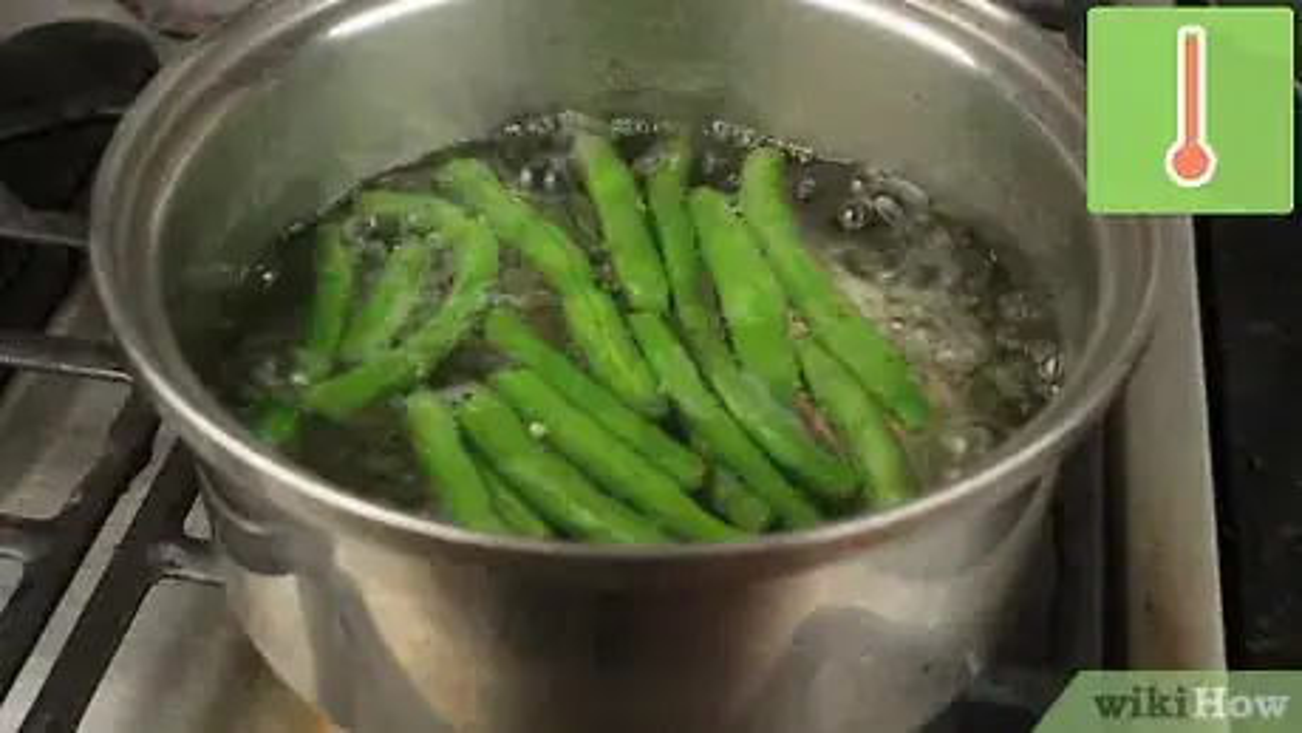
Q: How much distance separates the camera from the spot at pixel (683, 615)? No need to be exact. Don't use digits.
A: five hundred sixty-five millimetres
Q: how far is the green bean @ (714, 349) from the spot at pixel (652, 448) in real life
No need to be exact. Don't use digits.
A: forty millimetres
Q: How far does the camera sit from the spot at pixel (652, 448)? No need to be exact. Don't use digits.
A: six hundred forty-one millimetres
